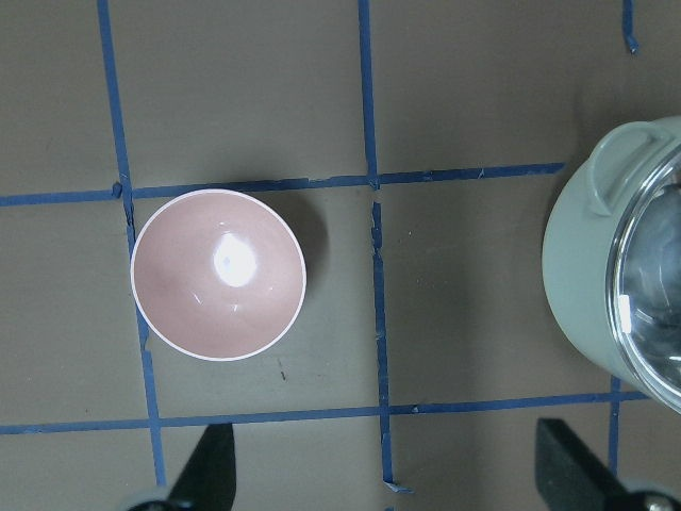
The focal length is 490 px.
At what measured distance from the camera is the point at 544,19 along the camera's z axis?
1.487 ft

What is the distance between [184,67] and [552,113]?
0.348 m

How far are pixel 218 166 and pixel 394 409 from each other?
0.989ft

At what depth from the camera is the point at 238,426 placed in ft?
1.686

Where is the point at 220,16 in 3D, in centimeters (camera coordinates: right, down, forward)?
(-11.2, -22.1, 45.2)

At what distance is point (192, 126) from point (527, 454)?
475 millimetres

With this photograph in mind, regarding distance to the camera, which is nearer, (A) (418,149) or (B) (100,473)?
(A) (418,149)

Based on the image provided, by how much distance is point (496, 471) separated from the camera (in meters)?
0.522

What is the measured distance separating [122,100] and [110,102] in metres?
0.012

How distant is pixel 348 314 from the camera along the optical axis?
0.496m

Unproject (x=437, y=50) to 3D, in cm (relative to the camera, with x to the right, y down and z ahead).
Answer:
(8.7, -19.2, 45.7)

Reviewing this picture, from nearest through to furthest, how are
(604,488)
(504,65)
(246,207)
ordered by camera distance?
1. (604,488)
2. (246,207)
3. (504,65)

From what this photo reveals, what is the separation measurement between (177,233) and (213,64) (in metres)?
0.161

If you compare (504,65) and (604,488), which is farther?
(504,65)

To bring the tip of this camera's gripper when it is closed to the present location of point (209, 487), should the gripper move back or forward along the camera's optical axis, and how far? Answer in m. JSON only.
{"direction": "back", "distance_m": 0.041}

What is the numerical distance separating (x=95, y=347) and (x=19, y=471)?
0.165 metres

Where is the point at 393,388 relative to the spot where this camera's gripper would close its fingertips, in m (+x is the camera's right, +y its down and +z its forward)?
(0.039, 0.077, 0.347)

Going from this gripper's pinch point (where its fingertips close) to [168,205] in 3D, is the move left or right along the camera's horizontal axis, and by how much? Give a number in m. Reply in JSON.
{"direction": "left", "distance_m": 0.157}

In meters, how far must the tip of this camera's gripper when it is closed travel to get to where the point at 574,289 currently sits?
0.306

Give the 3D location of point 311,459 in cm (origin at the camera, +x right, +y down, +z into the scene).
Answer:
(-3.4, 21.3, 51.9)

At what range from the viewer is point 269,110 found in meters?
0.465

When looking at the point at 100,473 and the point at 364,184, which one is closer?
the point at 364,184

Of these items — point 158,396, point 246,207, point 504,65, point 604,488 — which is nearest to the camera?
point 604,488

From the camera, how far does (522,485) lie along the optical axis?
20.67 inches

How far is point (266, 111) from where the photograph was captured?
0.465 metres

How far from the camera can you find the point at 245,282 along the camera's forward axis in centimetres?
47.9

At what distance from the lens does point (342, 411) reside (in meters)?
0.511
